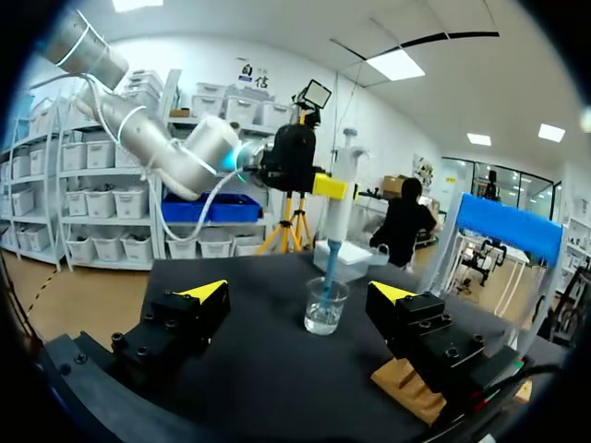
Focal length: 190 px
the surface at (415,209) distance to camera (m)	1.3
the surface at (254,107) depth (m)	1.5
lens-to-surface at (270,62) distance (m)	1.8
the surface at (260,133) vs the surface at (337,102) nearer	surface at (260,133)
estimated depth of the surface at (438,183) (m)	4.7
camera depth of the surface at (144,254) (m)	1.3
